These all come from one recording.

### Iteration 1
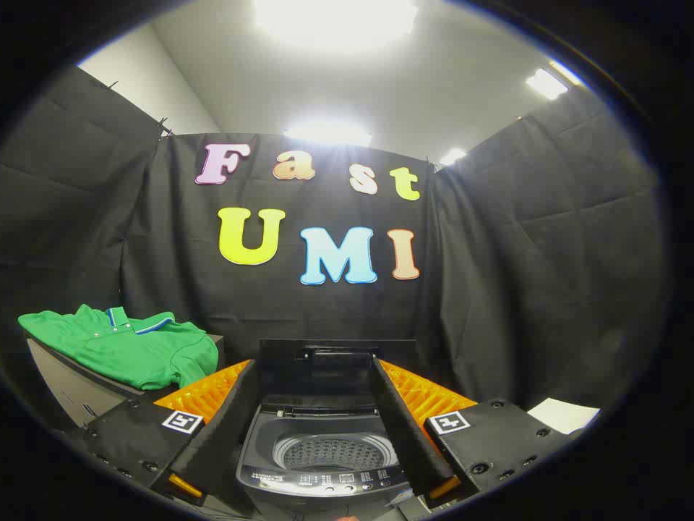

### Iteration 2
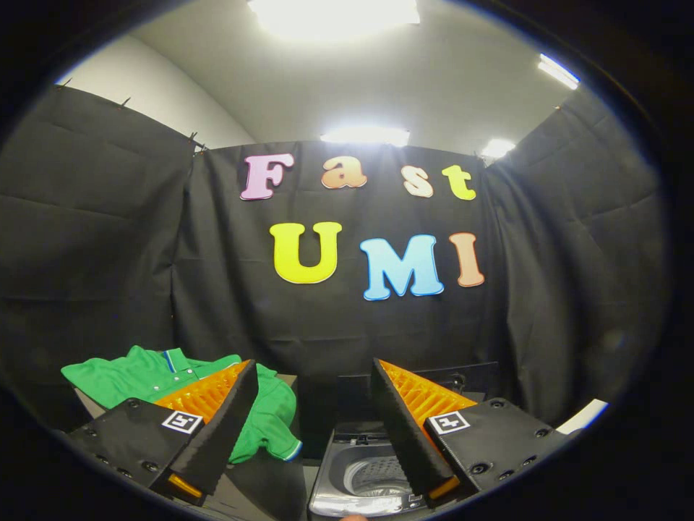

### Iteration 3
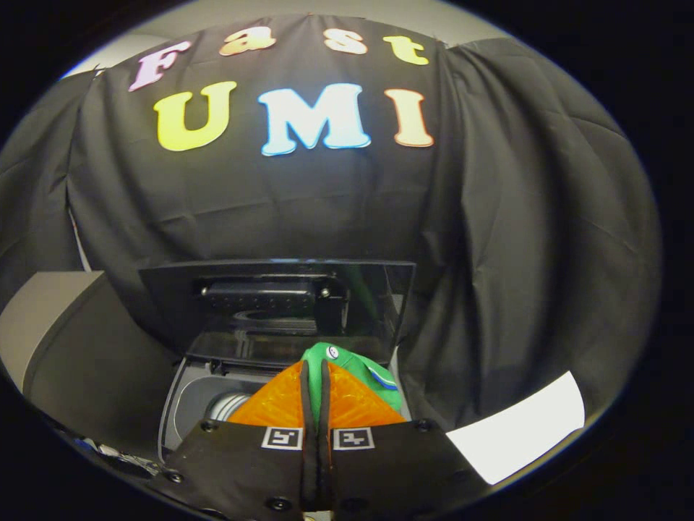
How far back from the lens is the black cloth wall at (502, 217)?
approximately 26.0 in
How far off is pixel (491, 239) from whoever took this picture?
approximately 27.4 in
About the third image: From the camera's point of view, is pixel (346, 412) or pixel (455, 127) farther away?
pixel (455, 127)
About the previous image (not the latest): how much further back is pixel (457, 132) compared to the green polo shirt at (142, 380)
approximately 82.3 in
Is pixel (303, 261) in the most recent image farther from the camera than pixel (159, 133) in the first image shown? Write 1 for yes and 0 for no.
0
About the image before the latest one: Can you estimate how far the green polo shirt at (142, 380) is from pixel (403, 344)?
approximately 38.0 in
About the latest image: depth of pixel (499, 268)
approximately 26.7 in
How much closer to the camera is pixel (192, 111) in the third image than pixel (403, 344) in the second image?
16.3 in
